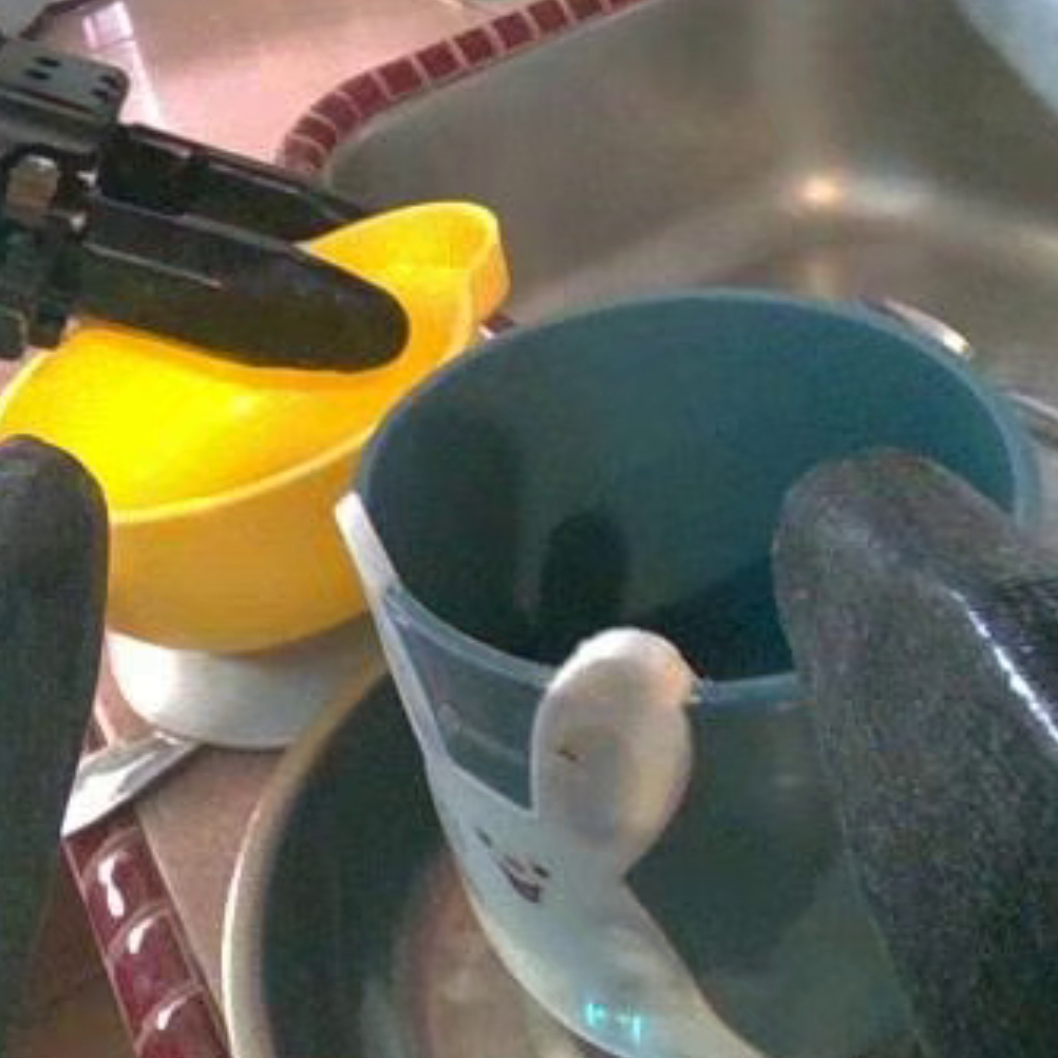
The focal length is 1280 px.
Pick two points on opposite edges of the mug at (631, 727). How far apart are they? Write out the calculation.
Actual size ≈ 10.8 cm
Opposite edges: (558, 1018), (741, 293)
Size in pixels = √((741 − 558)² + (1018 − 293)²) = 748 px
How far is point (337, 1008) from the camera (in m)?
0.20
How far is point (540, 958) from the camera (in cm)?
17.6
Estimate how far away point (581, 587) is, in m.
0.21
